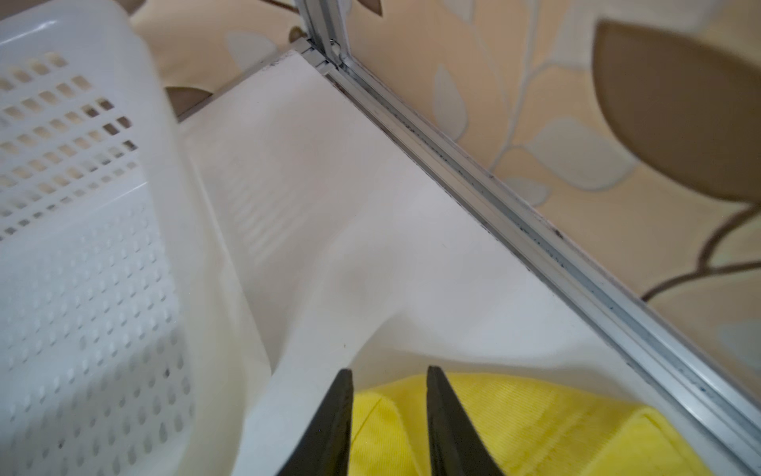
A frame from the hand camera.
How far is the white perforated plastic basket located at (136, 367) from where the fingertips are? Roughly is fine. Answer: Approx. 8 in
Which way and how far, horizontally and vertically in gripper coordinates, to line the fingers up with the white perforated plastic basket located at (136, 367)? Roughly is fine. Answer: Left: 7 in / down: 3 in
